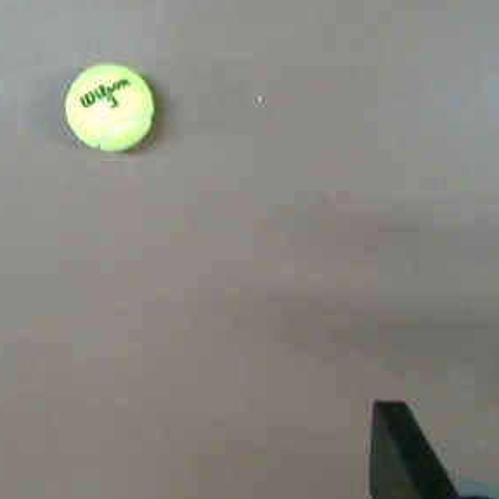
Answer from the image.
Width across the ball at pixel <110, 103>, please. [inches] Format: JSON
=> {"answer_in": 2.6}
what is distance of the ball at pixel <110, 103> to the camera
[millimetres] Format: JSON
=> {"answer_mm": 511}
